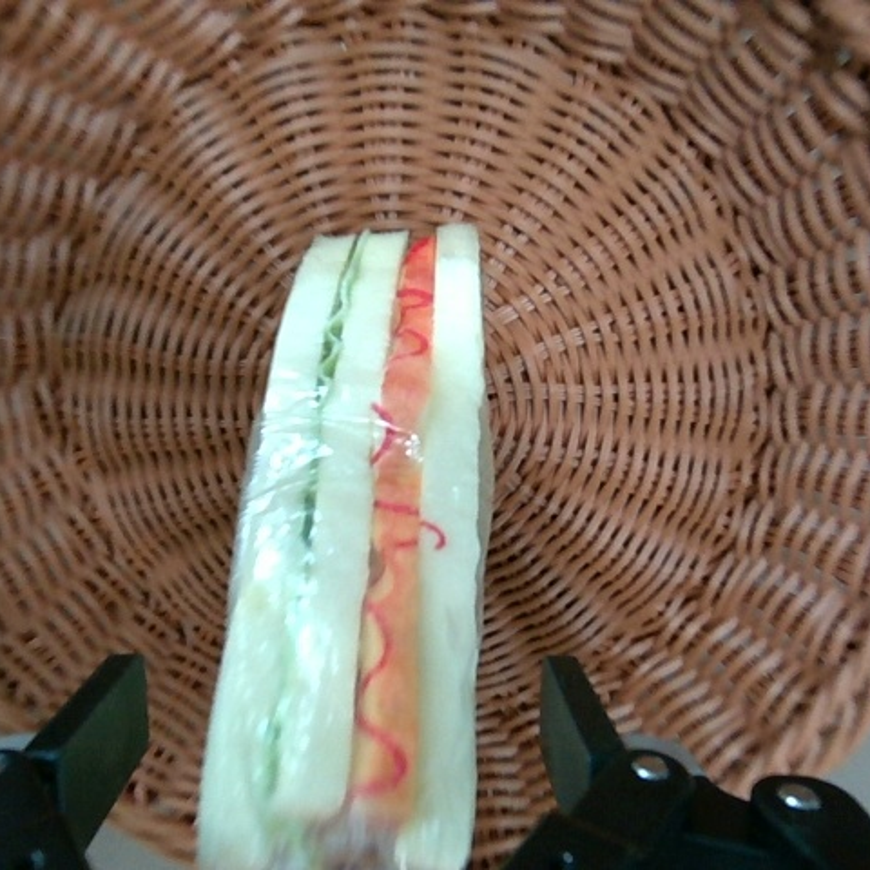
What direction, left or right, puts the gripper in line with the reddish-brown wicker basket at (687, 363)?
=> right
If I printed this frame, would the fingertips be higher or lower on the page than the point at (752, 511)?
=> Lower.
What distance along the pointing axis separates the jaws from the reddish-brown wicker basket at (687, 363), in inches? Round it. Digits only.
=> 2
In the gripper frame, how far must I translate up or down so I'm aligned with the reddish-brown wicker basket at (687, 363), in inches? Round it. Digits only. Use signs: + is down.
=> -3
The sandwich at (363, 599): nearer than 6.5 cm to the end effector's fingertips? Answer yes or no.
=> Yes.
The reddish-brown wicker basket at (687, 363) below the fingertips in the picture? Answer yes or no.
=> No.
